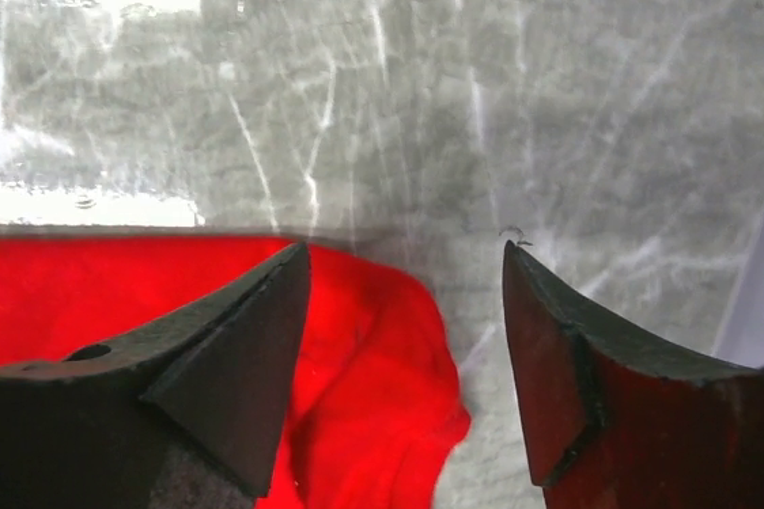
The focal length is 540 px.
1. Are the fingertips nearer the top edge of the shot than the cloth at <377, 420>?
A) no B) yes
B) yes
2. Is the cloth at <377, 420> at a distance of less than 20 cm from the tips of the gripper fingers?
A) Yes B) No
A) Yes
